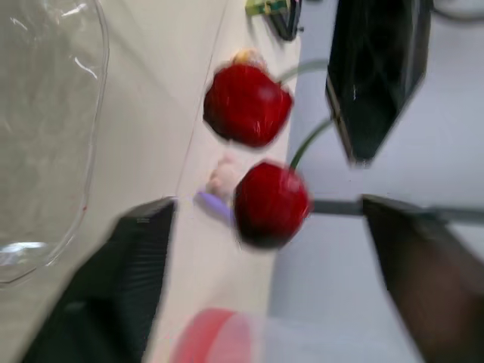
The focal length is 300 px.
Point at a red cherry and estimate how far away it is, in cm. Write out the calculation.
Pixel: (273, 204)
Edges: (245, 241), (293, 170)
Apparent span = √((293 − 245)² + (241 − 170)²) = 86 px
True span ≈ 2.5 cm
Distance from the camera = focal length × true span / apparent span = 300 × 2.5 / 86 = 8.7 cm
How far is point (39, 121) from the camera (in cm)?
18.8
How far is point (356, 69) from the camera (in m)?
0.083
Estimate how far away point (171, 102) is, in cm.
31.3
